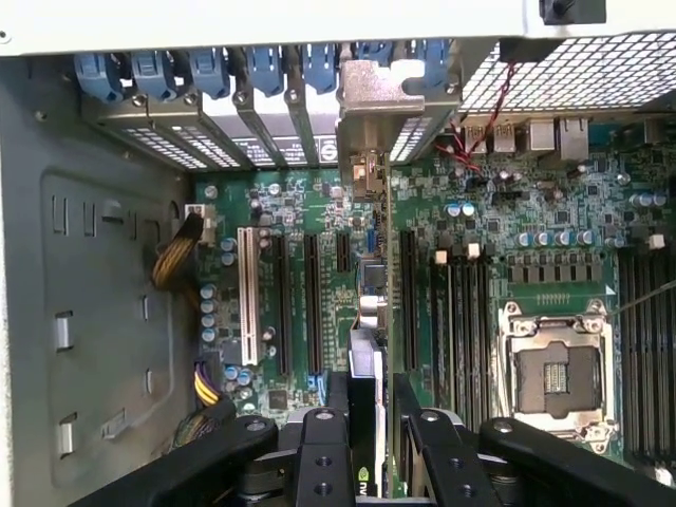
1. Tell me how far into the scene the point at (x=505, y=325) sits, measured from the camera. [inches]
Around 10.6 inches.
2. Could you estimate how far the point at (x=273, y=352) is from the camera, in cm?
Roughly 27.0 centimetres.
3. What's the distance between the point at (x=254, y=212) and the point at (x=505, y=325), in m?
Roughly 0.178 metres in a straight line.
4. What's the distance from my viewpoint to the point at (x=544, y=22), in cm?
That's 12.1 centimetres.
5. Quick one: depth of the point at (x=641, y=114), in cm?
Around 24.2 centimetres.
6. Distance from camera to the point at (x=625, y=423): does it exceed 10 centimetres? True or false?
true
